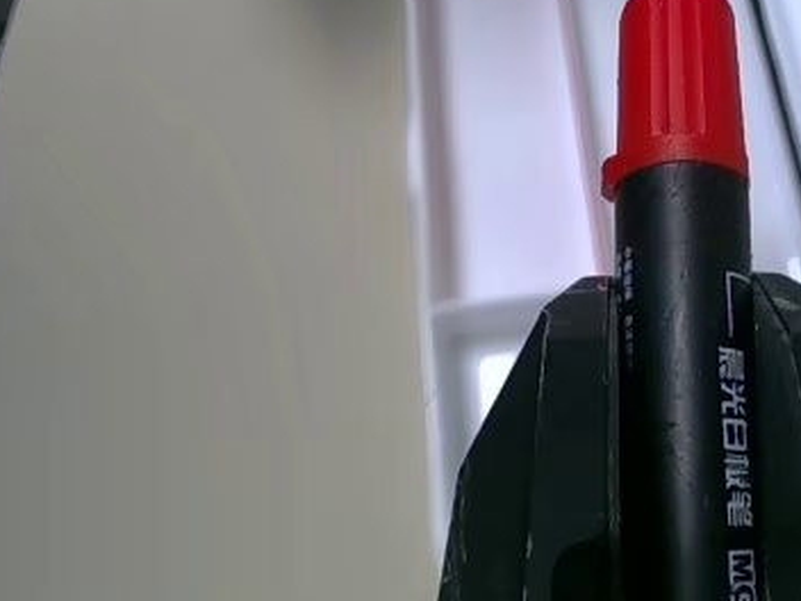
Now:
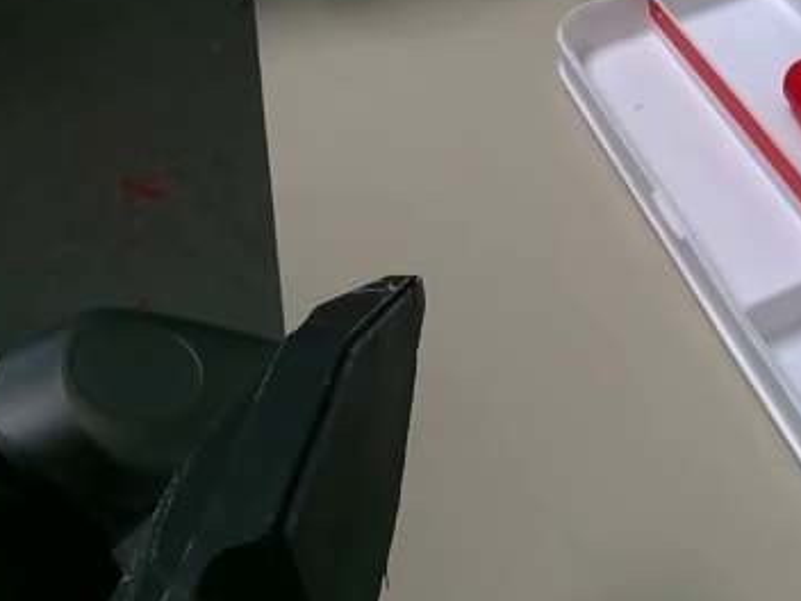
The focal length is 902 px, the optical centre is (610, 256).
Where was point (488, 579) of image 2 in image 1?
[63, 522]
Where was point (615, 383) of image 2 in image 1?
[292, 337]
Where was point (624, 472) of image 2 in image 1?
[255, 447]
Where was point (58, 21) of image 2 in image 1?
out of view
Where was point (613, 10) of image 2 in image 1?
out of view
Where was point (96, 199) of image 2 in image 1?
out of view
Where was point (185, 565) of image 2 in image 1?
on the gripper
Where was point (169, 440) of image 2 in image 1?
out of view
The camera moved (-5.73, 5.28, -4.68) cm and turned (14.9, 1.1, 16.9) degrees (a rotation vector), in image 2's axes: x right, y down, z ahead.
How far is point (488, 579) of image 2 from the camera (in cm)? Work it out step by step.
Same point in image 1: (63, 522)
Lens distortion: small
Corrected for the turn = (63, 522) rotated by (-14.9, -1.1, -16.9) degrees = (110, 993)
Shift in y = 993 - 579 = 414 px
Pixels from centre = 993 - 256 = 737 px
Depth = (focal length * move down - pixels from centre * move ahead) / shift = (902 * 5.28 - 737 * (-4.68)) / 414 = (4762.56 - (-3449.16)) / 414 = 8211.72 / 414 = 19.8 cm
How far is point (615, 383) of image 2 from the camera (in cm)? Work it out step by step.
Same point in image 1: (292, 337)
Lens distortion: small
Corrected for the turn = (292, 337) rotated by (-14.9, -1.1, -16.9) degrees = (325, 685)
Shift in y = 685 - 383 = 302 px
Pixels from centre = 685 - 256 = 429 px
Depth = (focal length * move down - pixels from centre * move ahead) / shift = (902 * 5.28 - 429 * (-4.68)) / 302 = (4762.56 - (-2007.72)) / 302 = 6770.28 / 302 = 22.4 cm
